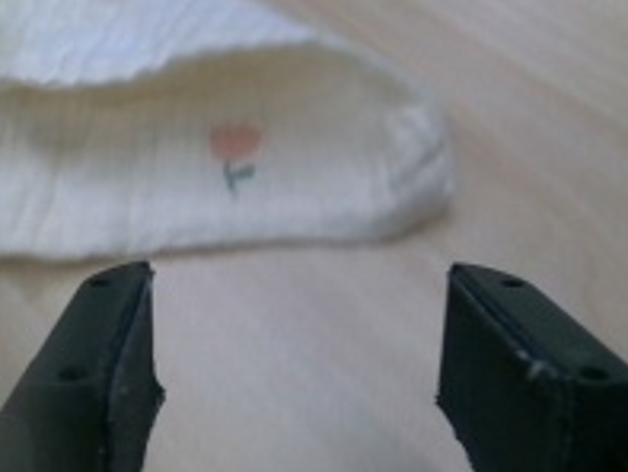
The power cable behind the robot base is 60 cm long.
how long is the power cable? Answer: 60 cm
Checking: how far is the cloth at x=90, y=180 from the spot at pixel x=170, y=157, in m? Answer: roughly 0.02 m
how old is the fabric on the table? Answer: Can't tell its age from the photo.
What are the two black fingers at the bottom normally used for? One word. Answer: gripping
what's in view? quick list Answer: folded fabric, wood-look surface, two gripper fingers
